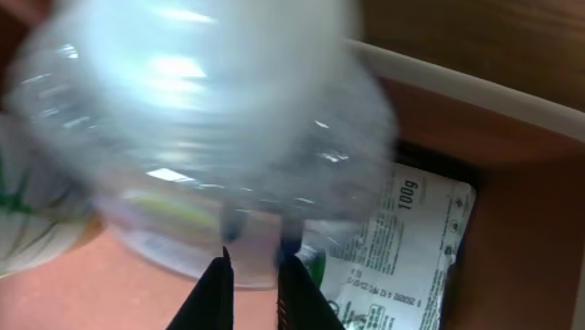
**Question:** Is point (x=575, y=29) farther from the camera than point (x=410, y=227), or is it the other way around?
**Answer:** Point (x=575, y=29)

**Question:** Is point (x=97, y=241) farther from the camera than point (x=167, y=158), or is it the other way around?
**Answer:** Point (x=97, y=241)

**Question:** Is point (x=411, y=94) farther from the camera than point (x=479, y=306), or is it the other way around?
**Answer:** Point (x=479, y=306)

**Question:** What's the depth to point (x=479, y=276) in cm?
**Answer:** 14.6cm

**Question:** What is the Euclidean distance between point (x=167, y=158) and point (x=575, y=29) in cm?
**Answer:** 19.9cm

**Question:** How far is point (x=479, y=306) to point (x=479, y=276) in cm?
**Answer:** 1.0cm

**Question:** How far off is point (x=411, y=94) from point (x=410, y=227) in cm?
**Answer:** 6.0cm

